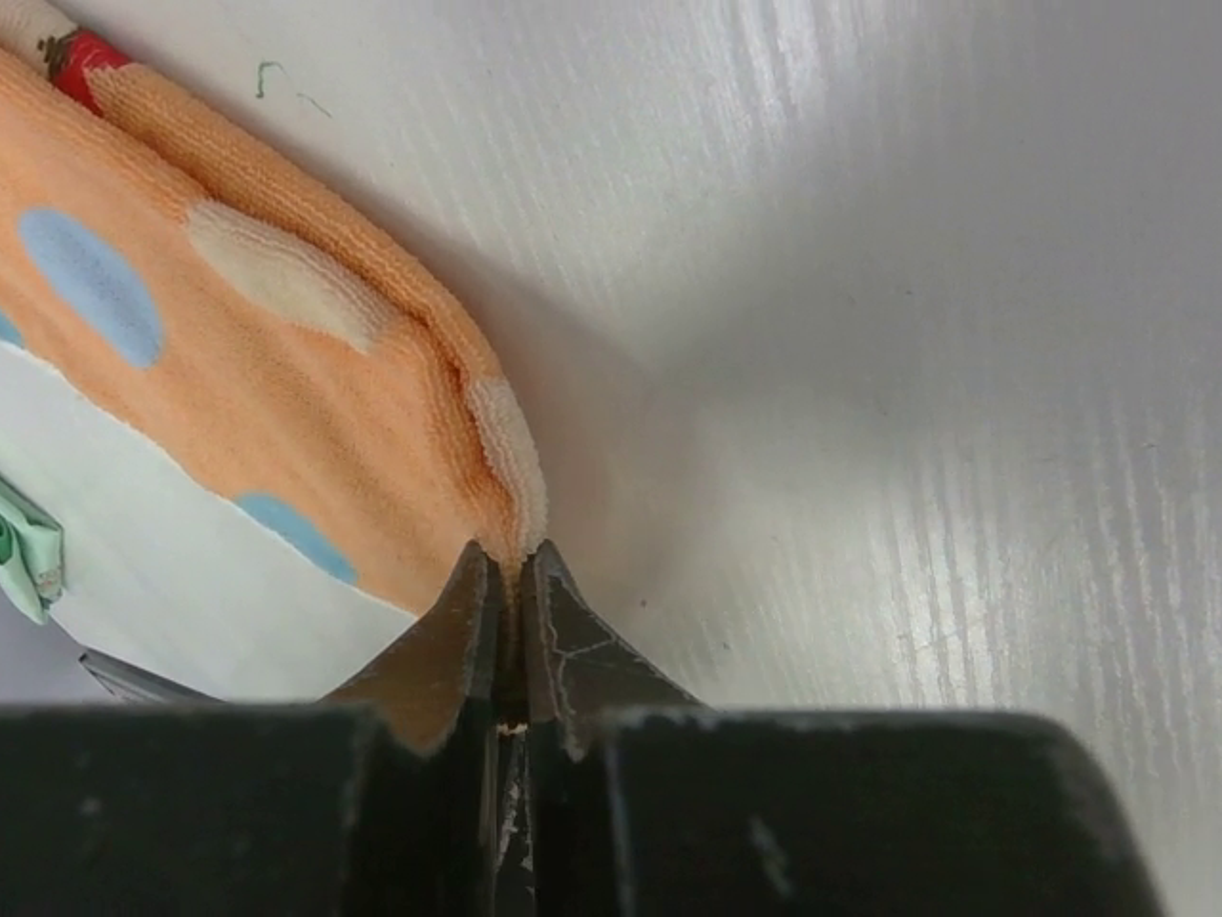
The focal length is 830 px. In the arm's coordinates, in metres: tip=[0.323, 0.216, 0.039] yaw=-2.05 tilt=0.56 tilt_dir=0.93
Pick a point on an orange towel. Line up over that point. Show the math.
Orange towel: pixel (117, 239)
Going straight down, the gripper lands at: (593, 450)
Gap right in the picture ≈ -0.106 m
Gap up in the picture ≈ 0.026 m
Picture right, in the arm's axes = (cos(yaw), sin(yaw)) = (cos(-2.05), sin(-2.05)) = (-0.461, -0.887)
Picture up, in the arm's axes = (-sin(yaw), cos(yaw)) = (0.887, -0.461)
Move = gap right × picture right + gap up × picture up = -0.106 × (-0.461, -0.887) + 0.026 × (0.887, -0.461) = (0.072, 0.082) m
Goal = tip + move = (0.323, 0.216) + (0.072, 0.082) = (0.395, 0.298) m
Distance to move = √(0.072² + 0.082²) = 0.109 m
Lined up before the move (within 0.02 m)? 0.109 ≥ 0.02, so no
